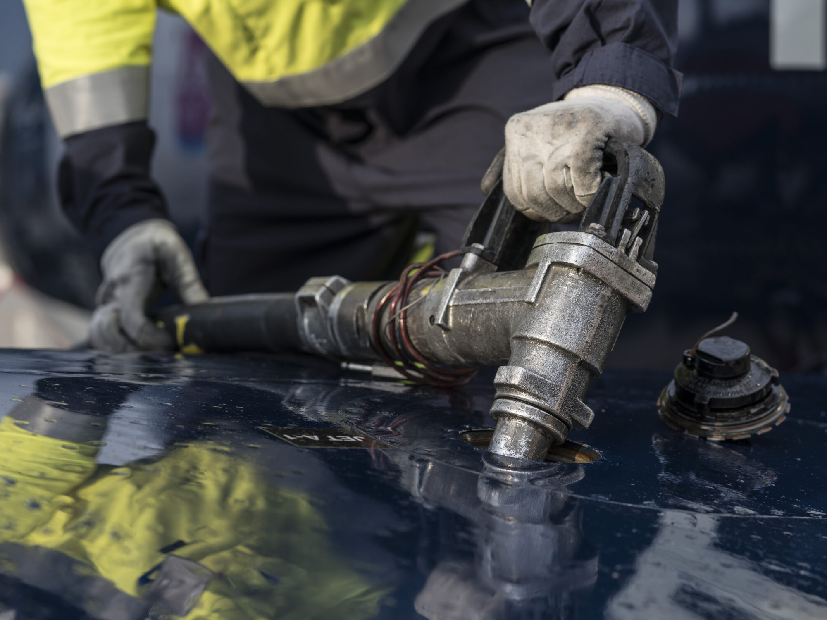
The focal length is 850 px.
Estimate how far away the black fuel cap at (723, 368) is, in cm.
113.8
